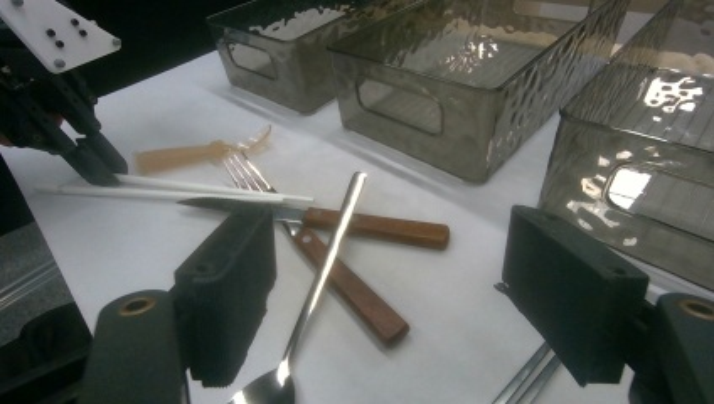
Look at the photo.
Looking at this photo, what's the depth of the spot at pixel [411, 101] in inches? Depth: 10.4 inches.
Looking at this photo, what's the depth of the white chopsticks near [202, 189] in inches? Depth: 12.0 inches.
Looking at this photo, what's the depth of the spot at pixel [647, 239] in inches? Depth: 7.6 inches.
Looking at this photo, what's the depth of the spot at pixel [551, 81] in inches? Depth: 10.9 inches.
Looking at this photo, what's the depth of the spot at pixel [494, 138] in inches? Depth: 9.6 inches.
Looking at this photo, what's the depth of the spot at pixel [179, 212] in inches? Depth: 11.3 inches.
